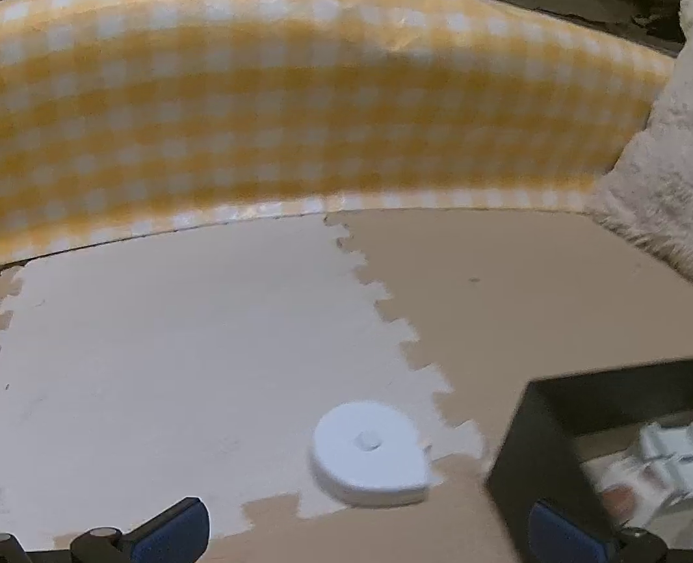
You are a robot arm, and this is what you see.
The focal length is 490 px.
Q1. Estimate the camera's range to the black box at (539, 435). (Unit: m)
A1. It's roughly 0.165 m from the lens.

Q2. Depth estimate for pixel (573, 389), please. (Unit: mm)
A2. Looks like 185 mm.

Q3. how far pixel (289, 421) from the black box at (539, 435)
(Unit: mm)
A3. Best guess: 128 mm.

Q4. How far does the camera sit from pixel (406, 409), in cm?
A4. Looks like 25.2 cm.

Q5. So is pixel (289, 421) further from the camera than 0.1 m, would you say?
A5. yes

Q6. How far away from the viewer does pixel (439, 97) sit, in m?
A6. Somewhere near 0.405 m.

